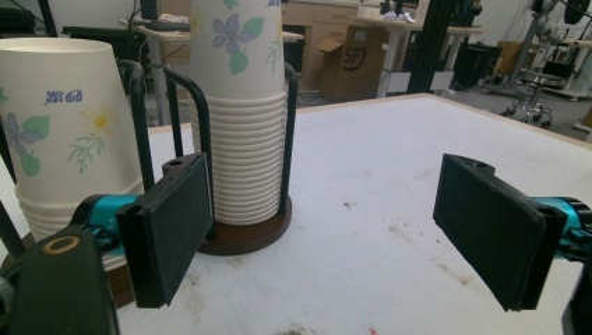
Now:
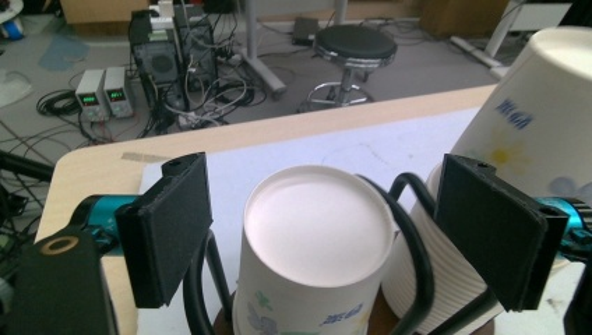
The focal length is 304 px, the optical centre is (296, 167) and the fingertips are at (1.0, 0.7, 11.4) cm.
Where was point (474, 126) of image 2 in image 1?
[187, 21]
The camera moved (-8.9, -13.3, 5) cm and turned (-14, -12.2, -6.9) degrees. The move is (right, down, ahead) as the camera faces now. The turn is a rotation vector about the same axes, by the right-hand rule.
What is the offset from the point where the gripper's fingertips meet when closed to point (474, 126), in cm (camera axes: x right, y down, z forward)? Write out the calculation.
Match in image 1: (187, 21)
Lens distortion: small
Without the rotation = (187, 21) rotated by (14, 12.2, 6.9) degrees = (269, -84)
Parallax in y = -84 - 126 = -210 px
Pixels from centre = -84 - 167 = -251 px
Depth = (focal length × move down - pixels from centre × move ahead) / parallax = (304 × (-13.3) - (-251) × 5) / (-210) = (-4043.2 - (-1255)) / (-210) = -2788.2 / (-210) = 13.3 cm
Right of the camera = (x - centre x) × depth / focal length = (474 - 296) × 13.3 / 304 = 7.8 cm
Down from the camera = (y - centre y) × depth / focal length = (126 - 167) × 13.3 / 304 = -1.8 cm
From the fingertips = (right, down, depth) - fingertips = (7.8, -1.8, 13.3) - (1.0, 0.7, 11.4) = (6.8, -2.5, 1.9) cm
Between the fingers? no
